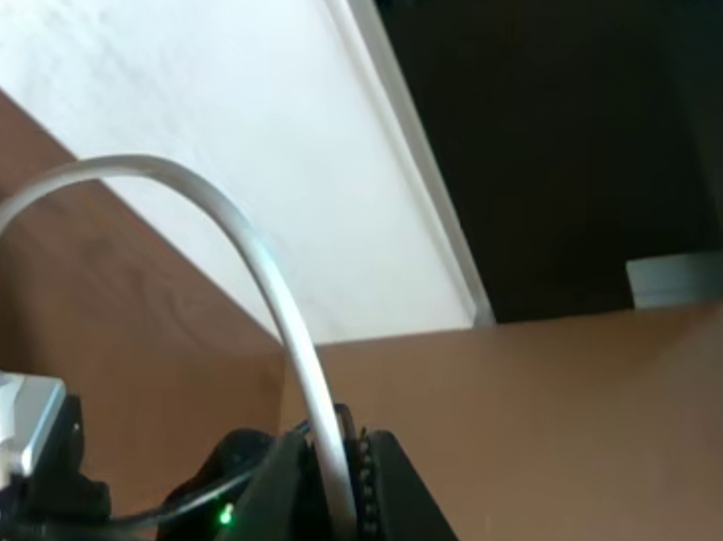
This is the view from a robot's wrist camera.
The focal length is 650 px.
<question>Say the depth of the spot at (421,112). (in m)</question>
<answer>0.718 metres</answer>
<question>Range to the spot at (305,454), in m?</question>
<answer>0.090 metres</answer>
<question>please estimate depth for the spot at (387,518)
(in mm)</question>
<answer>69 millimetres</answer>
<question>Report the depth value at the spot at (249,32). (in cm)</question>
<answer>56.4 centimetres</answer>
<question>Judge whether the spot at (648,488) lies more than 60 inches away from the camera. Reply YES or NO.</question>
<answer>NO</answer>
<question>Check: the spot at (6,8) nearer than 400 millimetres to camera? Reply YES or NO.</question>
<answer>NO</answer>
